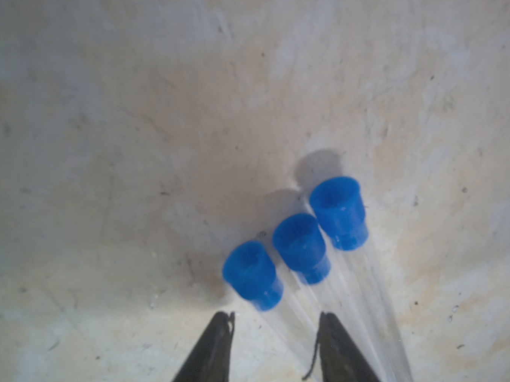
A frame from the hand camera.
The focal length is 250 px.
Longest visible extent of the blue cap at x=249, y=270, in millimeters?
Approximately 23mm.
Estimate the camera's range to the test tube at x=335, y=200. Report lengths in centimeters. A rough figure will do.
8cm from the camera.
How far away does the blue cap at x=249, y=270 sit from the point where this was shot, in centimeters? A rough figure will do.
The depth is 8cm.
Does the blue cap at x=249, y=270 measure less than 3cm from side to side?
yep
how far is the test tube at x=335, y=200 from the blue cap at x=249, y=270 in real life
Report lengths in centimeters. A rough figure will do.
It comes to 3cm.
